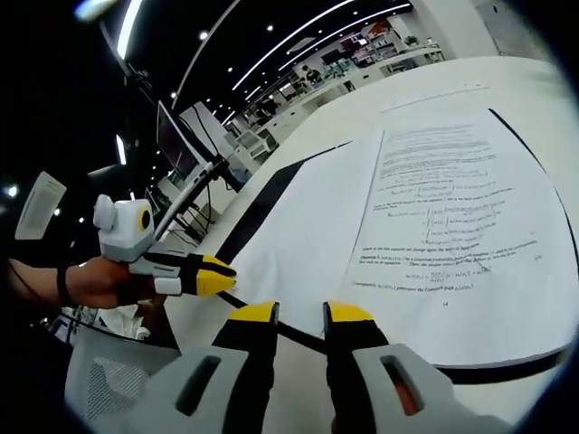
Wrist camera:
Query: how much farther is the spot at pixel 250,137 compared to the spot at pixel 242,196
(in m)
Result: Depth difference is 2.442 m.
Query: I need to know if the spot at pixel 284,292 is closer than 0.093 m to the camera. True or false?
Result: false
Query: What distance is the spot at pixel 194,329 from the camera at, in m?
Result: Looks like 0.220 m.
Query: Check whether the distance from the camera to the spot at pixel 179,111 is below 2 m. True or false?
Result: false
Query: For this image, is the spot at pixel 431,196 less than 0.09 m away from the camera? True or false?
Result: false
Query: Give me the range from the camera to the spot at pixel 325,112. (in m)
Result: It's 0.727 m away.
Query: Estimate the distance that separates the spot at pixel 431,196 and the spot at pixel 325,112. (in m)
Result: Close to 0.751 m.
